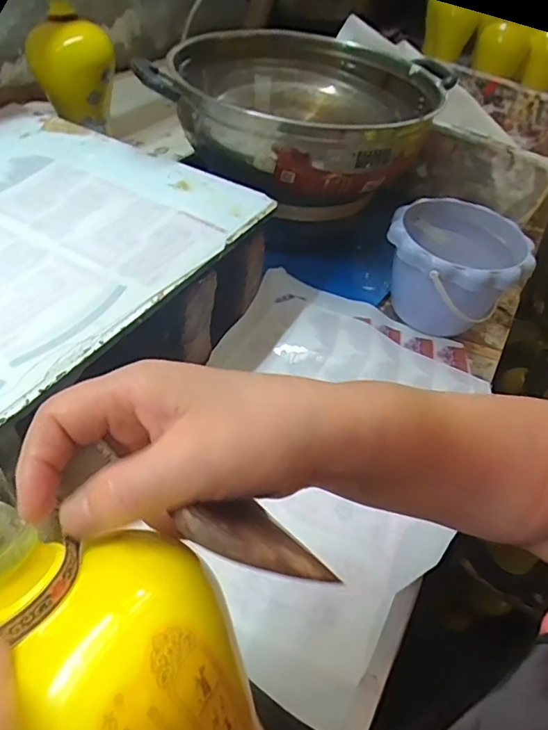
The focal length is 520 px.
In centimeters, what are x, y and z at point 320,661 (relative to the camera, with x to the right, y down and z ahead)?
(3.3, 21.1, 37.3)

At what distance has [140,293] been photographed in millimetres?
424

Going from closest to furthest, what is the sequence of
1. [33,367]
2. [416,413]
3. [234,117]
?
1. [416,413]
2. [33,367]
3. [234,117]

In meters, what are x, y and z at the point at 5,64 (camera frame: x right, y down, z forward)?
(-0.460, -0.516, 0.898)

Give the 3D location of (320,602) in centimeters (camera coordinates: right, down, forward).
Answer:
(3.5, 18.2, 40.1)

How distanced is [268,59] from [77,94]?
0.28 m

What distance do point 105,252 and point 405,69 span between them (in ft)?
1.82

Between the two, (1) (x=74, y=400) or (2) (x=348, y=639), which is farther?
(2) (x=348, y=639)

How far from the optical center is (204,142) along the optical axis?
2.016 feet

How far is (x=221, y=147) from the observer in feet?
1.96

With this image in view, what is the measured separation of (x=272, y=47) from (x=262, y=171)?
10.86 inches

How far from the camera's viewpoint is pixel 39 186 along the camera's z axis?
0.52 meters

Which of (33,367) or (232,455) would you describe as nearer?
(232,455)

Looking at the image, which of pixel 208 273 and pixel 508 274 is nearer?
pixel 208 273

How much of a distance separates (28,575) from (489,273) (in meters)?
0.51

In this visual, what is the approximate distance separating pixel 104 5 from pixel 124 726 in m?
1.18

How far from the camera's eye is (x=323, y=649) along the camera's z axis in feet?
1.24

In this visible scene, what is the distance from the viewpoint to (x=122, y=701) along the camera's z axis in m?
0.16

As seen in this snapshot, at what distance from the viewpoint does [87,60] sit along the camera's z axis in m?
0.65

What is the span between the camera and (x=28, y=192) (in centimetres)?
51.2

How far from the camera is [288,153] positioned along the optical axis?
1.854 feet

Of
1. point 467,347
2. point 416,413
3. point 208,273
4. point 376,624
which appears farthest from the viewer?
point 467,347

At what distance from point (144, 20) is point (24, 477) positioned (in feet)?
4.01
